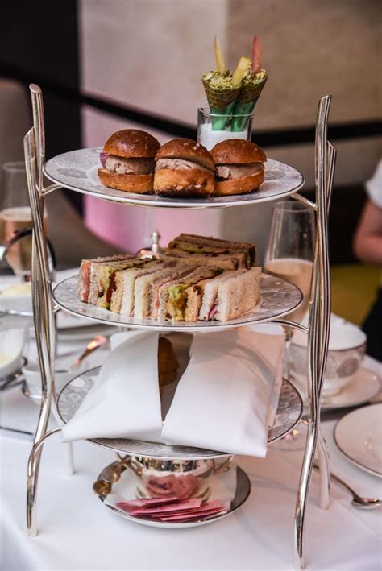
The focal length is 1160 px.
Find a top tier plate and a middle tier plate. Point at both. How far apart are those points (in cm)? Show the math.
Top tier plate: at (89, 184), depth ≈ 109.5 cm
Middle tier plate: at (263, 312), depth ≈ 112.1 cm
Gap across the image ≈ 20.7 cm
Depth gap = 112.1 − 109.5 = 2.6 cm
Total distance = √(gap across the image² + depth gap²) = √(20.7² + 2.6²) = 20.9 cm
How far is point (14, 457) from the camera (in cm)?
133.0
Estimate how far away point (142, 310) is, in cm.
111.3
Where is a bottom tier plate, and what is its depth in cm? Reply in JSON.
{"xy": [168, 451], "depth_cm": 114.2}
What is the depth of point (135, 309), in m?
1.114
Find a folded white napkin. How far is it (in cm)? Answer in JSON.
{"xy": [200, 396], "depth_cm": 115.9}
